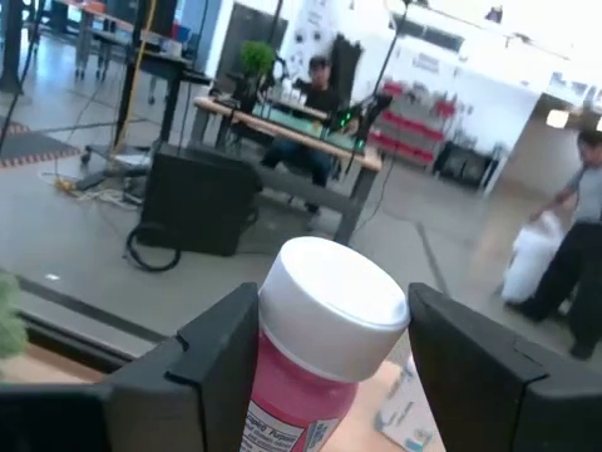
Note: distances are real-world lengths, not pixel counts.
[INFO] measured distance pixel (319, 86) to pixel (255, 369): 9.3 feet.
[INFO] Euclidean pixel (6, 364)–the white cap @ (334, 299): 1.4 feet.
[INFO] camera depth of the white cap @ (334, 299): 0.3 feet.
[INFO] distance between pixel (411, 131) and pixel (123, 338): 13.9 feet.
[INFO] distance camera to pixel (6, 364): 1.3 feet.
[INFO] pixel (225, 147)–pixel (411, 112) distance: 9.4 feet.
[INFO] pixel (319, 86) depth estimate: 9.0 feet.
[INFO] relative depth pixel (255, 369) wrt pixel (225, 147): -9.2 feet.
